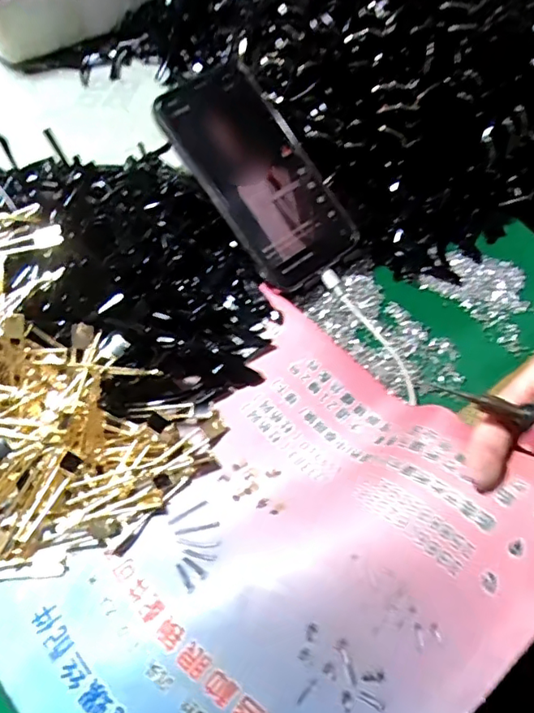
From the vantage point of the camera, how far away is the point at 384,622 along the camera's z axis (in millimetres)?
249

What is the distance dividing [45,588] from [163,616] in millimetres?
70

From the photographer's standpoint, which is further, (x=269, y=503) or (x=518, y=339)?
(x=518, y=339)

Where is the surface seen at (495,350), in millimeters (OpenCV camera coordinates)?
(151, -4, 374)

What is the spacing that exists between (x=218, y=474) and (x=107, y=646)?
10.3cm

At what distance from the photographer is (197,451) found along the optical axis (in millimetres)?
332

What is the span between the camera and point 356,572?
256 mm

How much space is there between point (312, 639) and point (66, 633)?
11.8 cm

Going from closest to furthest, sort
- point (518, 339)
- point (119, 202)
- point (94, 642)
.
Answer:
point (94, 642) < point (518, 339) < point (119, 202)

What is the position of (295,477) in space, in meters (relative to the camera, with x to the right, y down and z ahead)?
(0.016, 0.069, 0.320)

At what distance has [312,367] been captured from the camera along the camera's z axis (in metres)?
0.359

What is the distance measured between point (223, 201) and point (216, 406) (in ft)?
0.449

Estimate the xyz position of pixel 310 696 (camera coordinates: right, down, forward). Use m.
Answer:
(0.019, 0.148, 0.247)

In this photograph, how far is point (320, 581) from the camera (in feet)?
0.840

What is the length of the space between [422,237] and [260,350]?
15.8cm

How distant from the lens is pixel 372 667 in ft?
0.808

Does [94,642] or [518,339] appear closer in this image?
[94,642]

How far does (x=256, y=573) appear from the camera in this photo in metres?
0.265

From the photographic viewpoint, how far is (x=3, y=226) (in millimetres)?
368

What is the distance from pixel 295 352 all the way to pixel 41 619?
0.672 ft

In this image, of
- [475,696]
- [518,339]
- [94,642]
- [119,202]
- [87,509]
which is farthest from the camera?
[119,202]

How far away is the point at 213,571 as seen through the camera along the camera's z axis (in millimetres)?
274

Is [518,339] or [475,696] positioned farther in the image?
[518,339]
